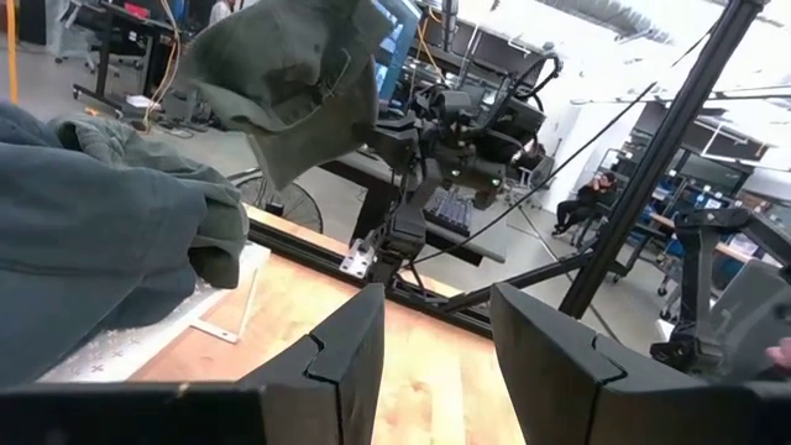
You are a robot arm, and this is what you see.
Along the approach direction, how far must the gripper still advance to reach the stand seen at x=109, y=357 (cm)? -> 11.7 centimeters
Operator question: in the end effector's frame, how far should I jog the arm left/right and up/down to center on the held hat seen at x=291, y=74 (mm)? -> Left by 112 millimeters, up by 62 millimeters
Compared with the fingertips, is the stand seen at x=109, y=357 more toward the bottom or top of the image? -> Bottom
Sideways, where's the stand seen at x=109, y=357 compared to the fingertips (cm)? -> Left by 20.0 centimeters
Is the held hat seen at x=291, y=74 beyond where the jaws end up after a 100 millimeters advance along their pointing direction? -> Yep
